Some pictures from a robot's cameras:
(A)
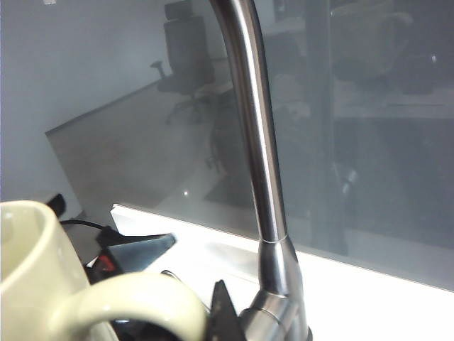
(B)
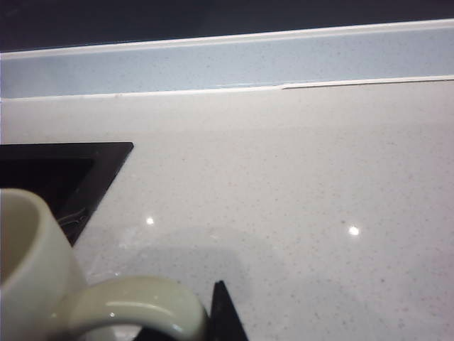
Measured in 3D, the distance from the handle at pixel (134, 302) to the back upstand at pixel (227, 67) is 31.1 cm.
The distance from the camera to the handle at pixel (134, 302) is 7.7 cm.
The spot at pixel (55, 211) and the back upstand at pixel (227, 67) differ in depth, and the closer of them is the spot at pixel (55, 211).
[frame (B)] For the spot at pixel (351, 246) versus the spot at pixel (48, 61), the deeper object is the spot at pixel (48, 61).
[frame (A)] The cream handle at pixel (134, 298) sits 7.6 cm from the camera.
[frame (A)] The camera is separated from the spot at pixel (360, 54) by 24.3 cm.
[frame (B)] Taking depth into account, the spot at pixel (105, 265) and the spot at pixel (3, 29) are 34.2 cm apart.
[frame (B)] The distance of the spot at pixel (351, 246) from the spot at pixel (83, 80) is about 34.6 cm.
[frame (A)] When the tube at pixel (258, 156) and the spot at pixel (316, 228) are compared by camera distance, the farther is the spot at pixel (316, 228).
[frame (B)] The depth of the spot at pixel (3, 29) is 37.6 cm.
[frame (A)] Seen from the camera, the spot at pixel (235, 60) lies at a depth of 20.7 cm.
